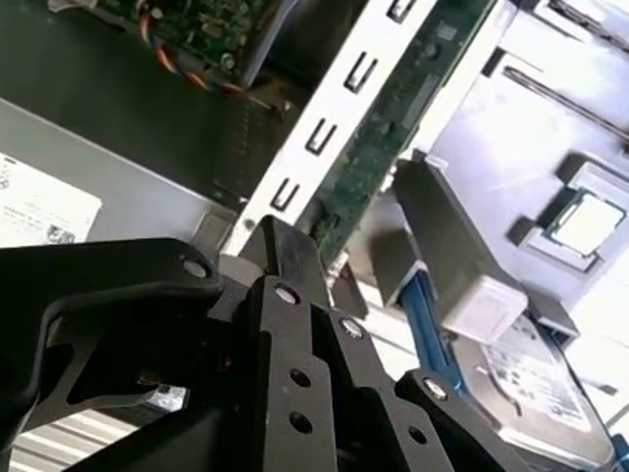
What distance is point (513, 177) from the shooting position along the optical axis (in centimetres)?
38.3

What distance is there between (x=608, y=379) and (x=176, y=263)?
458 millimetres

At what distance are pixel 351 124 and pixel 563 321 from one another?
27.3 cm

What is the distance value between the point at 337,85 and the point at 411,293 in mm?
205

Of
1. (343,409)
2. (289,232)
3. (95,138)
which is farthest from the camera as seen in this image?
(95,138)

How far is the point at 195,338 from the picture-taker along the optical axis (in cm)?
10.9

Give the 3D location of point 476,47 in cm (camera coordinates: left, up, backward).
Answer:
(-6.9, 8.1, -27.5)

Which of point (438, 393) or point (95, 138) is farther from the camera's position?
point (95, 138)

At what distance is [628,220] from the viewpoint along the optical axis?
0.396 meters

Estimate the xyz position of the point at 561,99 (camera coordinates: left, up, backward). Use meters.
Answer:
(-0.137, 0.075, -0.360)

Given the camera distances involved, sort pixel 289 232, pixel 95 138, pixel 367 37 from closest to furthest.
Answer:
pixel 289 232 < pixel 367 37 < pixel 95 138

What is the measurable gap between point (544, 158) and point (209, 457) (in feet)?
1.133

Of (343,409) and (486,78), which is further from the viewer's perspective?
(486,78)

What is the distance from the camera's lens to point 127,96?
0.251m

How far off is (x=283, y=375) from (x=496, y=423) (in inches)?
8.98

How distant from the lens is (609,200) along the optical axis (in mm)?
385

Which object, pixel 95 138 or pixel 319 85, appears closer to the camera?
pixel 319 85

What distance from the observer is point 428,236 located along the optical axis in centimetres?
32.5

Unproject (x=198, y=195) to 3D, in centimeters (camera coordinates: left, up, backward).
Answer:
(4.1, 1.4, -21.3)

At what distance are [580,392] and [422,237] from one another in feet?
0.430

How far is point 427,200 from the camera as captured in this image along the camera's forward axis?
34.7cm

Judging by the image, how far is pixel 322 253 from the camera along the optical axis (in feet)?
1.072

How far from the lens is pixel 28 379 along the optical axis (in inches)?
2.65
